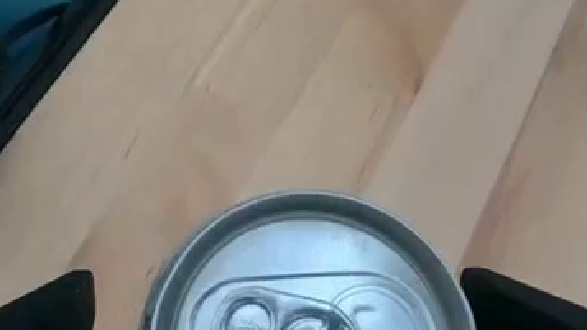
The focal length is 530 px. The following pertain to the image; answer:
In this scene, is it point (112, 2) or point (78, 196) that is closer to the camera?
point (78, 196)

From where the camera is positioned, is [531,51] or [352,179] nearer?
[352,179]

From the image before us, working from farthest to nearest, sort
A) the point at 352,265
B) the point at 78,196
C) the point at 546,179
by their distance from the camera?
1. the point at 546,179
2. the point at 78,196
3. the point at 352,265

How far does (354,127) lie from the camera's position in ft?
0.784

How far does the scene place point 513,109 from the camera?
0.249 meters

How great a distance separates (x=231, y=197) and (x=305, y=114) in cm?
5.1

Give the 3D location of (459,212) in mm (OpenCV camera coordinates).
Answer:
(67, 20, 227)

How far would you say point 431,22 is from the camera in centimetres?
26.5

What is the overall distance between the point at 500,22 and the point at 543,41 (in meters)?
0.021

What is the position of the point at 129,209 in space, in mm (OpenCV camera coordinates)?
(-69, 19, 215)

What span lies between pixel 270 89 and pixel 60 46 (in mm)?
101

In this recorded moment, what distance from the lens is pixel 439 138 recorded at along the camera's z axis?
0.240 m

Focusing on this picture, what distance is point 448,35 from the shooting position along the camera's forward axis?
262 mm

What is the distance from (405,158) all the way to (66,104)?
0.497 feet

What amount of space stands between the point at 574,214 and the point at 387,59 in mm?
103

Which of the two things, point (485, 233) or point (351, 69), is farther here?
point (351, 69)

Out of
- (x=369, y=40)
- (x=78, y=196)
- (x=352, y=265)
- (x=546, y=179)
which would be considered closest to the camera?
(x=352, y=265)

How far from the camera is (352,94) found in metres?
0.245

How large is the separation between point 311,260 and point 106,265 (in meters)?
0.143

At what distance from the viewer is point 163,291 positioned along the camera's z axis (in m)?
0.084

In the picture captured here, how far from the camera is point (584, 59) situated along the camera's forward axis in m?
0.262

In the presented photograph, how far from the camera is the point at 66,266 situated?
0.203 metres

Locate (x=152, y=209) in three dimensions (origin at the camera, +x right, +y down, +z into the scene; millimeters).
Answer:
(-59, 19, 216)
